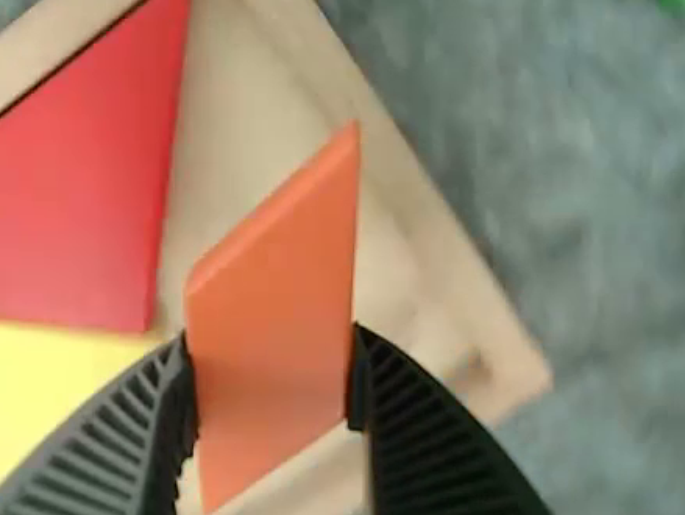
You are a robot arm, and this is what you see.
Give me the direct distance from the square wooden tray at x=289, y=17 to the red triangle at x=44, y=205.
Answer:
roughly 56 millimetres
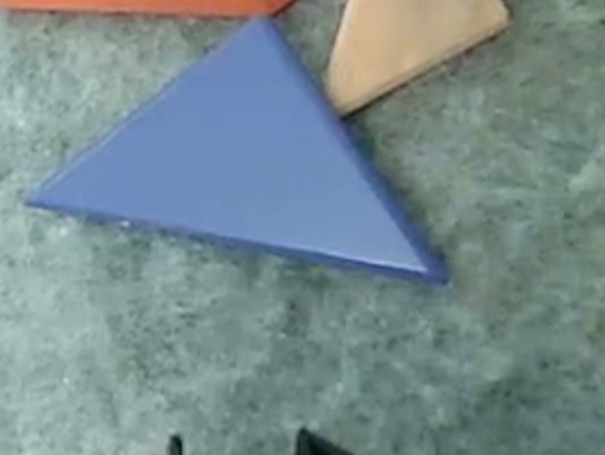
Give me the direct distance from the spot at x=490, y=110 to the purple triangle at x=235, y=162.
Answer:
roughly 41 millimetres
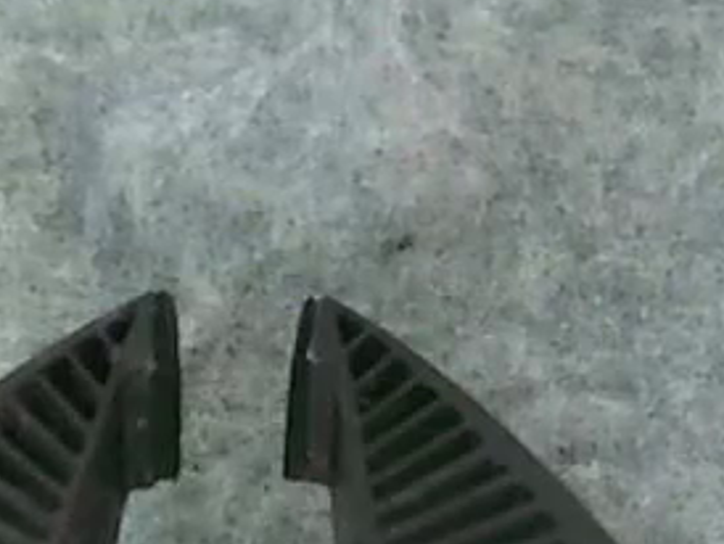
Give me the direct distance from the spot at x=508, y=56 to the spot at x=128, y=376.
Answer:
roughly 69 millimetres
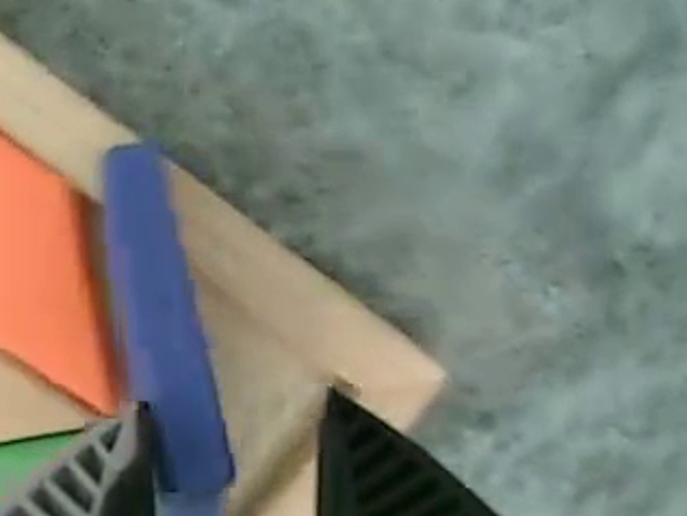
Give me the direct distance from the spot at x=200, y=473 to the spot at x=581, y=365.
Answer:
roughly 64 millimetres
